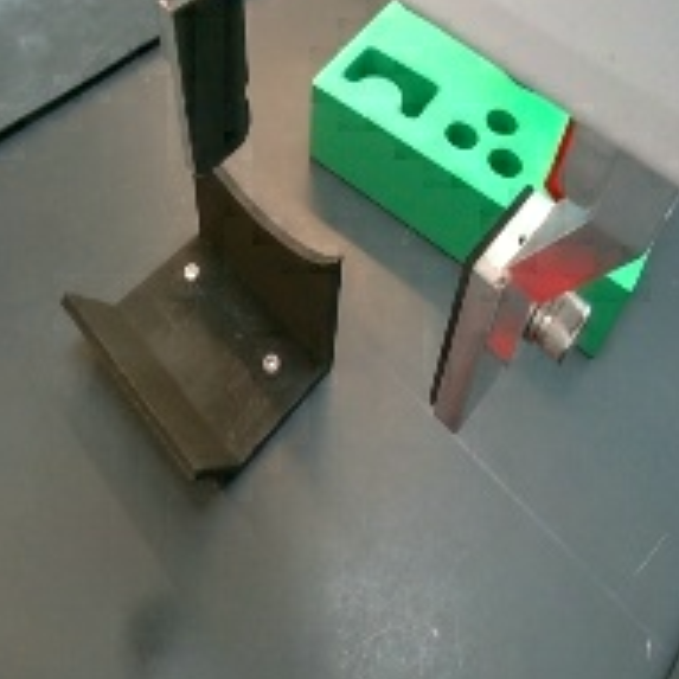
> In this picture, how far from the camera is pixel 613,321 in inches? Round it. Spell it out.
thirteen inches
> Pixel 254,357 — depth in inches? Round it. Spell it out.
thirteen inches
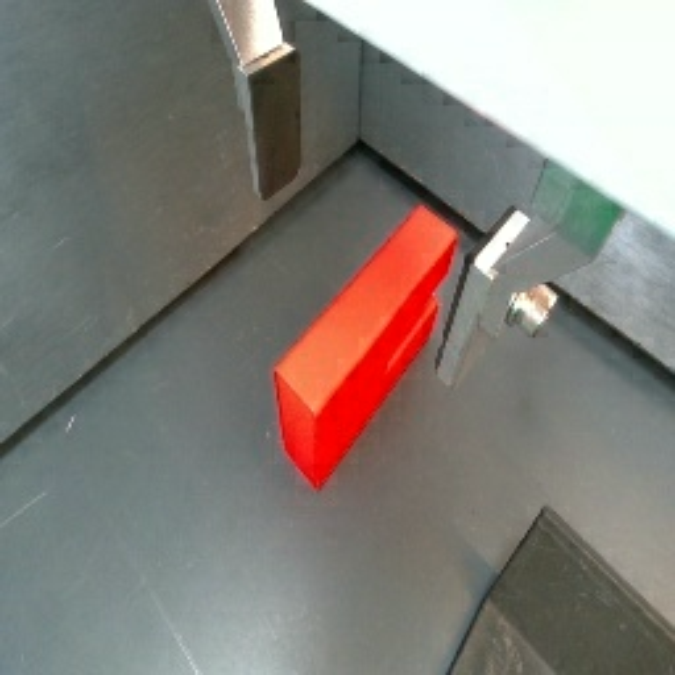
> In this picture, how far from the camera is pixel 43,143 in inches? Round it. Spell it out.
eight inches
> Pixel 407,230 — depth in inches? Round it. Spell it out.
eight inches
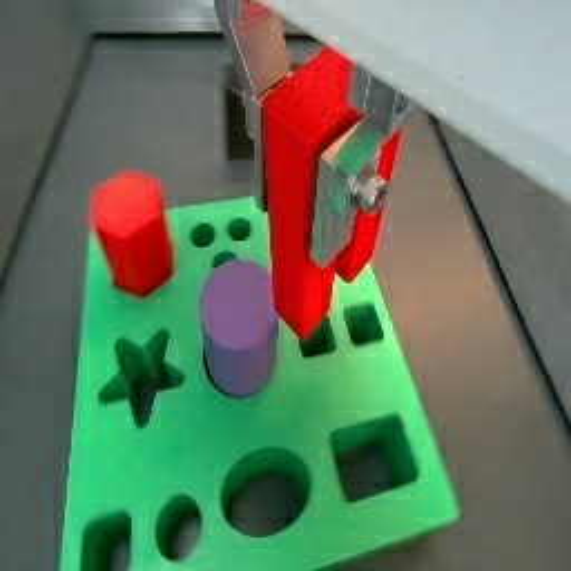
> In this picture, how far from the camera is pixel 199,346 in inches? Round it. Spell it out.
ten inches
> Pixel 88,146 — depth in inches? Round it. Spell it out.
seventeen inches
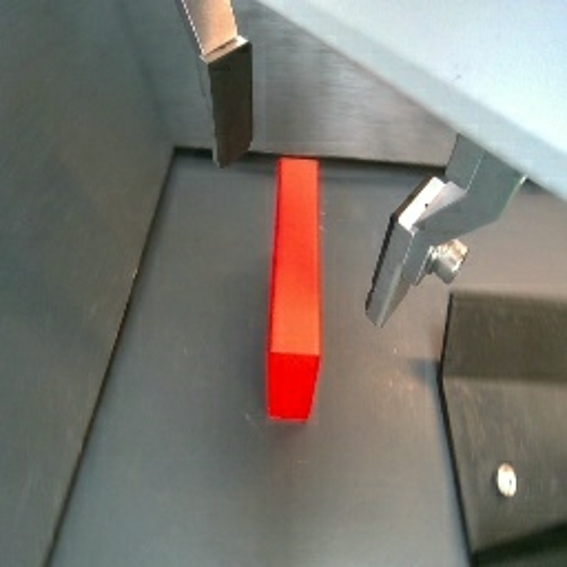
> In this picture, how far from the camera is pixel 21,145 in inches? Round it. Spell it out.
eight inches
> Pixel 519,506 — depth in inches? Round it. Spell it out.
seven inches
